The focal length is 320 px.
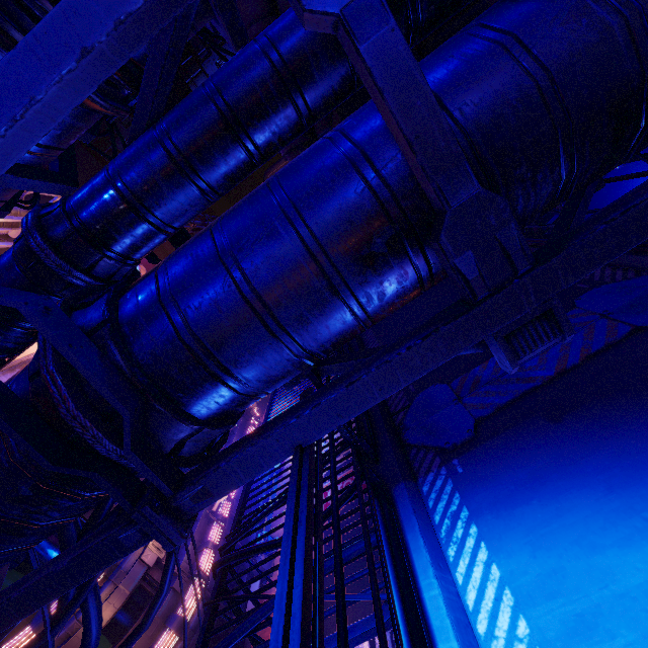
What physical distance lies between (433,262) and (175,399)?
1.92m

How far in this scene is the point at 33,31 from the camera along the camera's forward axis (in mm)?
1382

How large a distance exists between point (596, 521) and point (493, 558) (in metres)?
0.67

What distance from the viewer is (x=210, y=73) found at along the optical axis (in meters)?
69.5

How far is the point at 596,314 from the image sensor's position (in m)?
3.40

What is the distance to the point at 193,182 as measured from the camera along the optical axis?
100 inches

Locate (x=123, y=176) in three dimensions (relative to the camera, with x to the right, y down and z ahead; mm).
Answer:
(-1533, -1123, 2471)

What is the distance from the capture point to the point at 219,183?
2650 millimetres

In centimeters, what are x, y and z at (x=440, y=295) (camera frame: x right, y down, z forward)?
(233, -58, 646)

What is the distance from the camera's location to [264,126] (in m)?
2.45

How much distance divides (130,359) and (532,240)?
604cm

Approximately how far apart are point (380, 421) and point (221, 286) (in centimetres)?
271

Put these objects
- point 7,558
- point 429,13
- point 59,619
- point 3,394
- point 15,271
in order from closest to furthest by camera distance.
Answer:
1. point 3,394
2. point 429,13
3. point 15,271
4. point 7,558
5. point 59,619

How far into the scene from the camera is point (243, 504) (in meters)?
4.81

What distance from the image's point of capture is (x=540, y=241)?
5250 mm

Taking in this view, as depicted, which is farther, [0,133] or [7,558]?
[7,558]

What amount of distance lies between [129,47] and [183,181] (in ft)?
3.41

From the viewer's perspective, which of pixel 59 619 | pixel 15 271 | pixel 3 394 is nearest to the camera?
pixel 3 394

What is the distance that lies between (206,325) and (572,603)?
2583 mm

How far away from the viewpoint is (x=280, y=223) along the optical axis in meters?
1.95

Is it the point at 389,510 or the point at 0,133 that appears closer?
the point at 0,133

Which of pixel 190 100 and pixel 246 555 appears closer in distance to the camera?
pixel 190 100

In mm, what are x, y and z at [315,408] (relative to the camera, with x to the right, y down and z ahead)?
(-50, 493, 1888)
